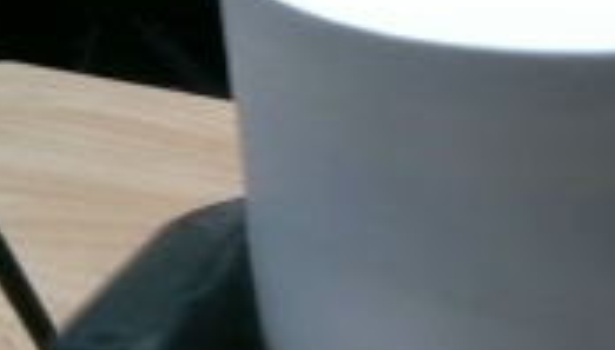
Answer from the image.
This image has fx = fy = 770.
Seen from the camera, point column 75, row 242 lies at a depth of 38 cm.
In camera coordinates, point column 37, row 270 has a depth of 37 cm.
From where the picture was taken, point column 100, row 249 is about 37 cm away.
Relative to the camera, point column 37, row 146 sits at a depth of 45 cm.
Point column 118, row 1 appears at a camera distance of 146 cm.
